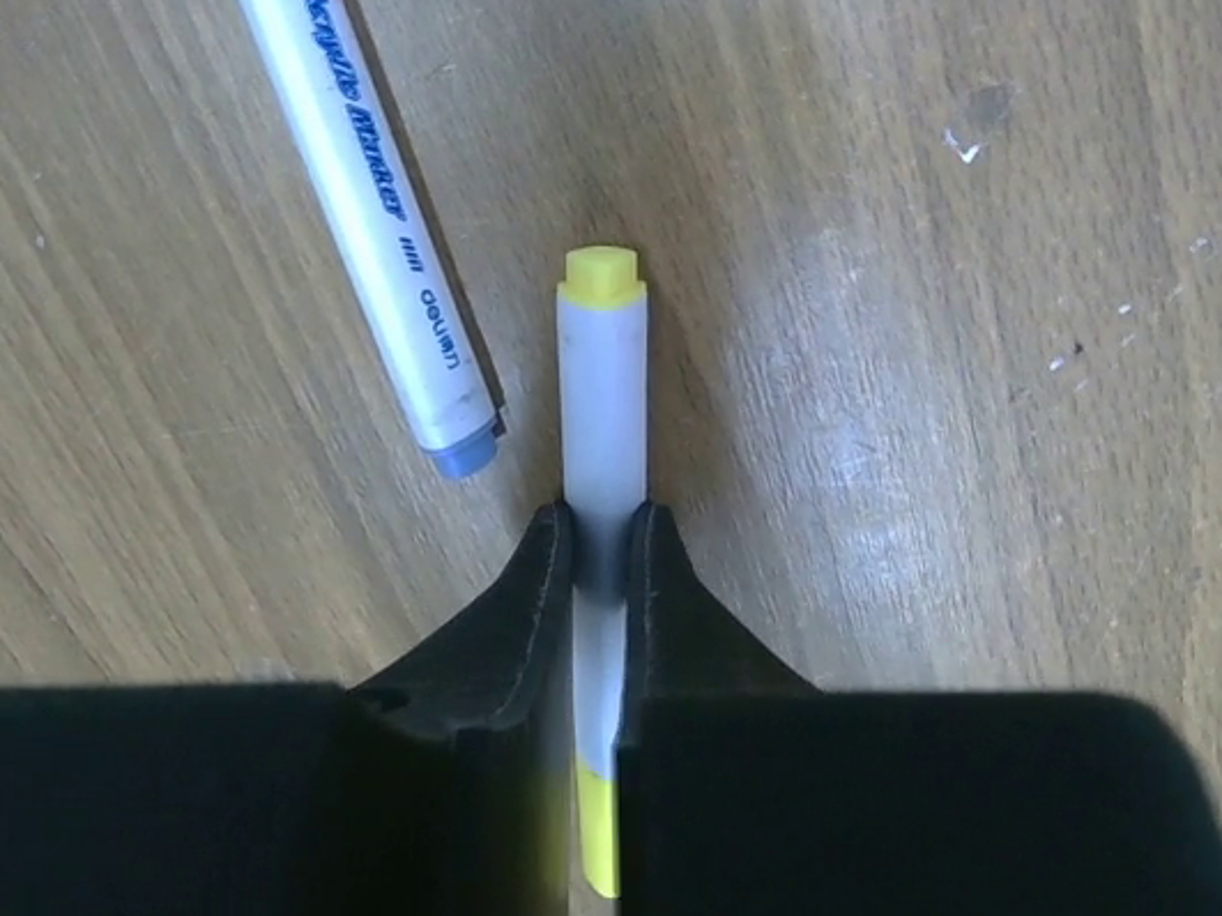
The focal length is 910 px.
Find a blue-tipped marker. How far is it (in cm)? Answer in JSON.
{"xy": [341, 150], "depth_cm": 12.2}
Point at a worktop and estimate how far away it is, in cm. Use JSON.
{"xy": [940, 311], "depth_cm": 13.8}
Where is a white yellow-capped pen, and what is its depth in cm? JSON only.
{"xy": [604, 390], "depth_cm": 13.4}
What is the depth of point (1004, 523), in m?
0.152
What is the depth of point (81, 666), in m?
0.167
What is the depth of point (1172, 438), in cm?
14.5
